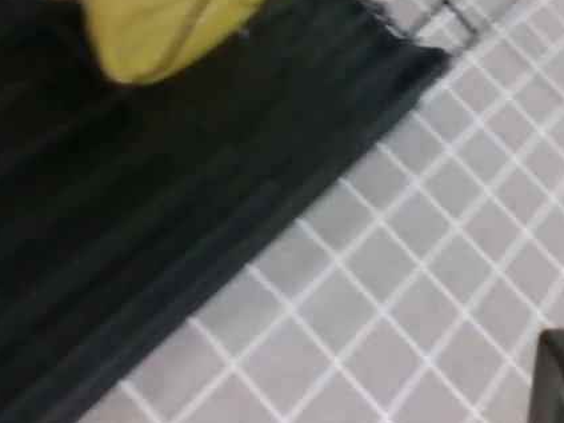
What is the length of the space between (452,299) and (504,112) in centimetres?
18.7

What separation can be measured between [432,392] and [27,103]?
0.905 feet

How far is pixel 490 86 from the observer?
0.629 metres

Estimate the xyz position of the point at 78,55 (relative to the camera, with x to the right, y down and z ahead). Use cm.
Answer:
(-11.6, -8.9, 45.9)

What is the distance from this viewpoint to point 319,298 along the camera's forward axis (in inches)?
18.14

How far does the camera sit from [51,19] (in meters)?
0.462

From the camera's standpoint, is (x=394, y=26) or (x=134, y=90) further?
(x=394, y=26)

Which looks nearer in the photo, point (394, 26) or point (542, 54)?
point (394, 26)

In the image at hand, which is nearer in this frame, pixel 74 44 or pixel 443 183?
pixel 74 44

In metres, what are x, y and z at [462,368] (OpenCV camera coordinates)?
(0.107, 0.093, 0.481)

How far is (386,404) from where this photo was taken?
445 millimetres

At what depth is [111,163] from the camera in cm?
43.7

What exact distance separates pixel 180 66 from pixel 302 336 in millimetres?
175

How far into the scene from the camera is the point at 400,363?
463mm

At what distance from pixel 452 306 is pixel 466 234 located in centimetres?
5.9

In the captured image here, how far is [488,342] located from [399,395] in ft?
0.266

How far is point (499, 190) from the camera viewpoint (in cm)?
57.4

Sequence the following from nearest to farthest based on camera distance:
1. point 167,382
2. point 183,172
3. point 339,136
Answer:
point 167,382
point 183,172
point 339,136

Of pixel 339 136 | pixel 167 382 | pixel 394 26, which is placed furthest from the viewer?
pixel 394 26

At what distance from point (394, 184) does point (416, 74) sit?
89 mm

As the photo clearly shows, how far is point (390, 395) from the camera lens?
0.450m

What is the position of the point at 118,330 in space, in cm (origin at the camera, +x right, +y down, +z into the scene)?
(-7.9, 5.7, 38.9)

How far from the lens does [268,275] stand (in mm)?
454
